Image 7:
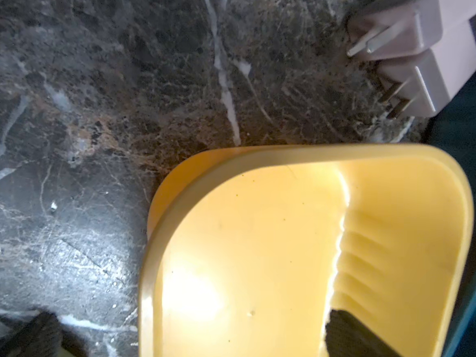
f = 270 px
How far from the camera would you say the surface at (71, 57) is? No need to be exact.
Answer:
roughly 118 mm
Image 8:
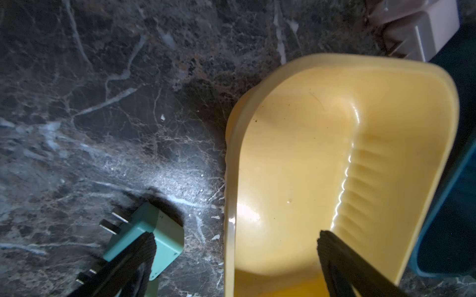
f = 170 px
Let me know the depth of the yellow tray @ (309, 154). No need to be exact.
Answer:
roughly 168 mm
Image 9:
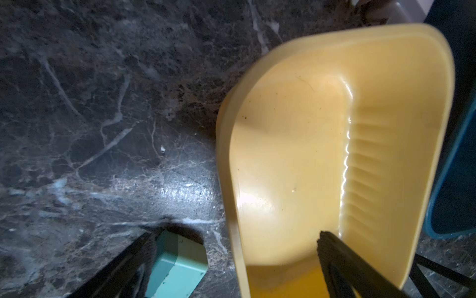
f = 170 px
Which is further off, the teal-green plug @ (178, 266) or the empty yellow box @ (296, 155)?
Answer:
the empty yellow box
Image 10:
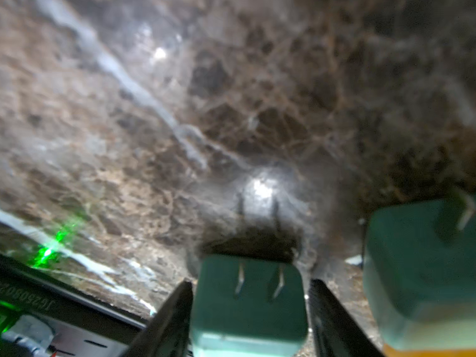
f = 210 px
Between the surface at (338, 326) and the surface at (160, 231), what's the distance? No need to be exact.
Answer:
roughly 68 mm
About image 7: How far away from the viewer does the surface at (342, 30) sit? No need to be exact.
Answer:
roughly 177 mm
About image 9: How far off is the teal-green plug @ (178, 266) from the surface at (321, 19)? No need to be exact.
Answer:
roughly 221 mm
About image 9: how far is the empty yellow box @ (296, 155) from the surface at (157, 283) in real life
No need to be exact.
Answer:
roughly 156 mm
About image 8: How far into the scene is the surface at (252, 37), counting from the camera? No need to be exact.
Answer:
roughly 130 mm
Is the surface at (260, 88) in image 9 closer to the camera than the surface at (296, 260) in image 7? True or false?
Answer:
true
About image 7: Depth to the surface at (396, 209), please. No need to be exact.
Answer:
roughly 177 mm
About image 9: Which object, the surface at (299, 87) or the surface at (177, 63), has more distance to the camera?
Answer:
the surface at (299, 87)
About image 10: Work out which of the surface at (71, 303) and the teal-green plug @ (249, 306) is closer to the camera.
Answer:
the teal-green plug @ (249, 306)
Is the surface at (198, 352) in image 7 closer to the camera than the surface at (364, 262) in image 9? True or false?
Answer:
false
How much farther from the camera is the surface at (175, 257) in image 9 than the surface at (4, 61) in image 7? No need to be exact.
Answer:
24 mm
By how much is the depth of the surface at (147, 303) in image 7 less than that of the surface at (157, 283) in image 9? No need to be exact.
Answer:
36 mm
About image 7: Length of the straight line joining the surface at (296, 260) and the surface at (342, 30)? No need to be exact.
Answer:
roughly 141 mm
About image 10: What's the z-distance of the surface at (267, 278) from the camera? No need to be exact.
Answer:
roughly 77 mm
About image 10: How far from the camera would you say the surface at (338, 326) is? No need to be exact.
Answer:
roughly 67 mm
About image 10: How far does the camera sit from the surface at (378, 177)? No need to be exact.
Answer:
roughly 59 mm
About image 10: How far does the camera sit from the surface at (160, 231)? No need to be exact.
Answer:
roughly 83 mm
